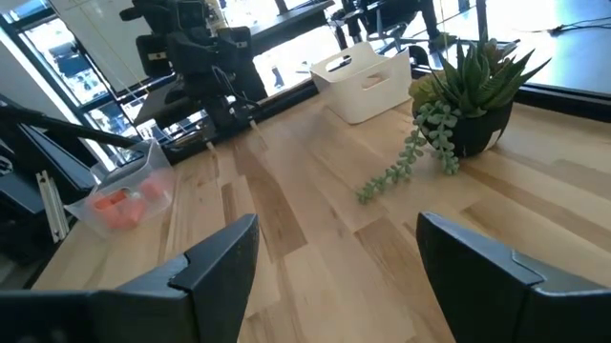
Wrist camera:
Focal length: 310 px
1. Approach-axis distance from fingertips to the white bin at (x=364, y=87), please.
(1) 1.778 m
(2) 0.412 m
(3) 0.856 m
(2) 0.412 m
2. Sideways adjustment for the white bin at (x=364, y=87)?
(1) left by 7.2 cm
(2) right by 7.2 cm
(2) right by 7.2 cm
